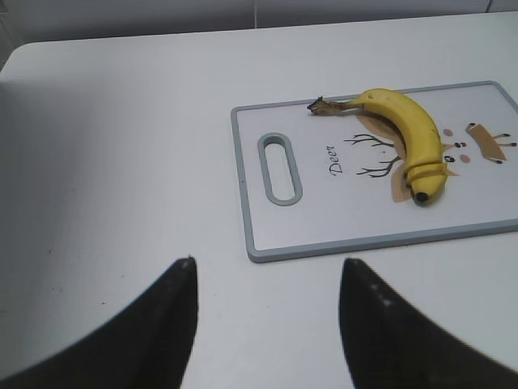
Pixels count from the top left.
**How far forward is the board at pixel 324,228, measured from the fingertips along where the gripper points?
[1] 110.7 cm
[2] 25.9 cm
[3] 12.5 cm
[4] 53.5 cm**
[2]

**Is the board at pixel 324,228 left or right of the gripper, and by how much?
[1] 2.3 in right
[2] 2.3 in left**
[1]

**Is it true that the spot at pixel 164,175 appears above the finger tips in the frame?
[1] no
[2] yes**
[2]

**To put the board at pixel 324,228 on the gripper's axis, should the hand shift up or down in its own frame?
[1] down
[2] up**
[1]

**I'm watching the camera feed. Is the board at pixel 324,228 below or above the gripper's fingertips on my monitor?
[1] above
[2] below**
[1]

